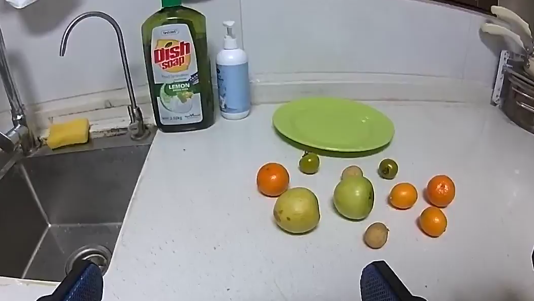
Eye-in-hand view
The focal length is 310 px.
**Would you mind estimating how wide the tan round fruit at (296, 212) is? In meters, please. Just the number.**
0.048

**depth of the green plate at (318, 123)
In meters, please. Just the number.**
0.557

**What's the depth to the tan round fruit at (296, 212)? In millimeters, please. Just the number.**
312

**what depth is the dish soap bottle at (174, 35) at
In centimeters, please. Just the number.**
46.8

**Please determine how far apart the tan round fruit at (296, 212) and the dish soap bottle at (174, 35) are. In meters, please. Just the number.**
0.345

